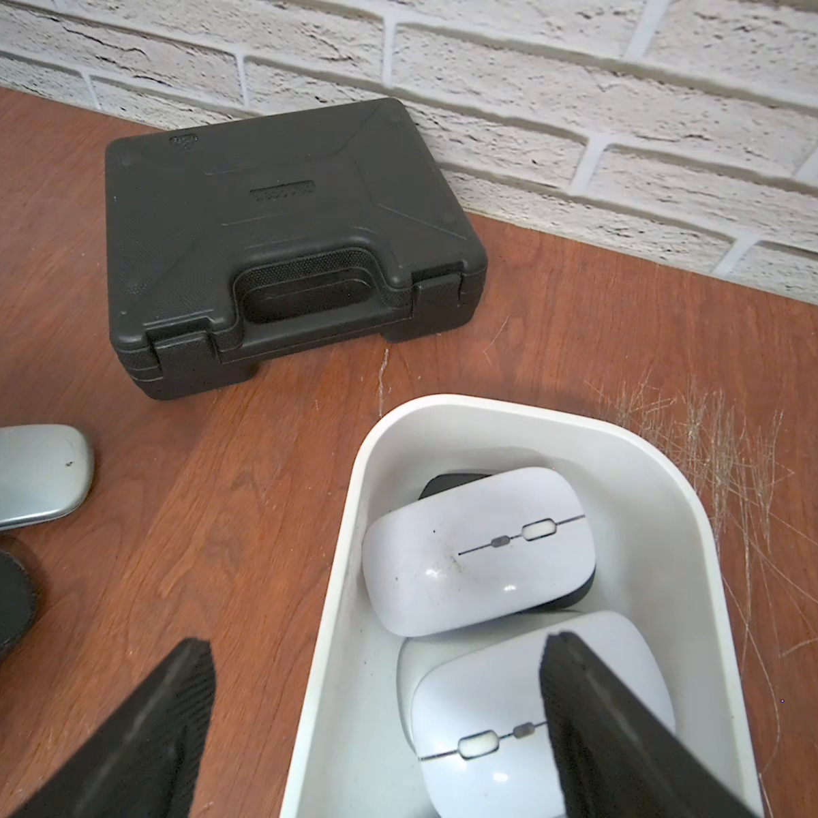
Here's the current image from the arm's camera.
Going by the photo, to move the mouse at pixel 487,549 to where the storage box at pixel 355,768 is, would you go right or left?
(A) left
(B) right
(A) left

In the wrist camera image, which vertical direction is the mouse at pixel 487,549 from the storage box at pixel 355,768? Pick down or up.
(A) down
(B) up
(B) up

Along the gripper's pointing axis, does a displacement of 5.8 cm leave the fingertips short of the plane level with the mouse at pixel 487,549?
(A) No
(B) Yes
(B) Yes

